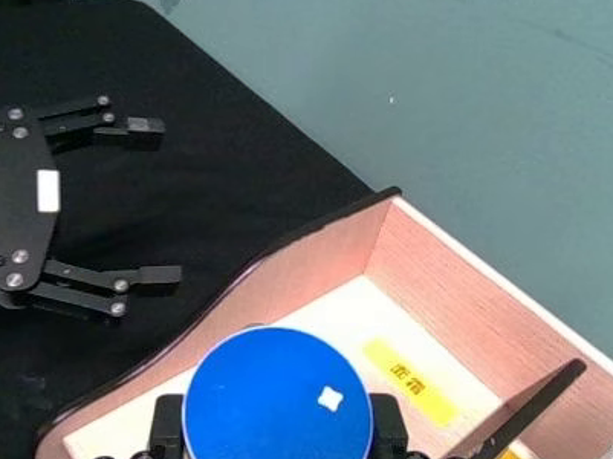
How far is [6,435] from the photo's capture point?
0.994 feet

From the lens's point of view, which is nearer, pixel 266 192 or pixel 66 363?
pixel 66 363

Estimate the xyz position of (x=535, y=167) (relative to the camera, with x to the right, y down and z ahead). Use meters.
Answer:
(0.153, -0.042, 0.420)

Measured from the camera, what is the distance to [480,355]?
286 millimetres

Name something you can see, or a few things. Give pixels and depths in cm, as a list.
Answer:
- lid (274,413): 14.7 cm

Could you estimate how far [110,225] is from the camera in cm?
43.5

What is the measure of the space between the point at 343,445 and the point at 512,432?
3.80 inches

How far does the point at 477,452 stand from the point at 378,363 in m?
0.081

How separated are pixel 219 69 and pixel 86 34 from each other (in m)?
0.156

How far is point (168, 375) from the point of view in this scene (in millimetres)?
253

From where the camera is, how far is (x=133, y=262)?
415mm

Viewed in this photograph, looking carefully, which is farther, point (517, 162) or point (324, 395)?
point (517, 162)

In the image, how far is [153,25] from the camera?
2.266 feet

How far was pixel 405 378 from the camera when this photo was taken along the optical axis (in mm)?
284

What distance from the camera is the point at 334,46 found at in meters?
0.522

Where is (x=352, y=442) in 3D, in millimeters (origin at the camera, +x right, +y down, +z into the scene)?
(11, 51, 145)

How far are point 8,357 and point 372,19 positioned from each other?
1.185ft

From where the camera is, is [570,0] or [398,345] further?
[570,0]
